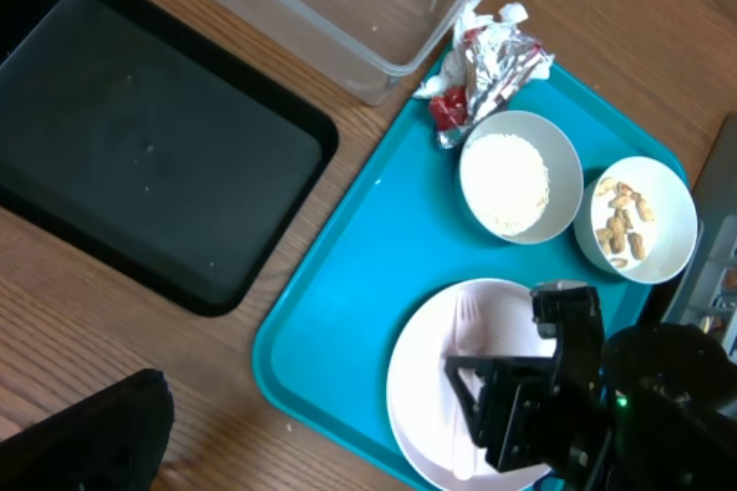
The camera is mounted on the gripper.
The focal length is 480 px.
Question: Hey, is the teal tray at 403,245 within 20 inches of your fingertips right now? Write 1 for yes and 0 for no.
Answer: 1

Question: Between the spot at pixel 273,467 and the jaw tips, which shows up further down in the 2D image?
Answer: the spot at pixel 273,467

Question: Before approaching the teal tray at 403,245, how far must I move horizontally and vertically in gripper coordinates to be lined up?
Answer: 0.1 inches to the right, 5.3 inches down

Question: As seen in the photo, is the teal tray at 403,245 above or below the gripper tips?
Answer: above

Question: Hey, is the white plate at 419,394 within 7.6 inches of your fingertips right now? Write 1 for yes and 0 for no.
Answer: 0

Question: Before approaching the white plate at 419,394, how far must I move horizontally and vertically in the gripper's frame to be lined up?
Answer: 0.7 inches to the right, 9.4 inches down

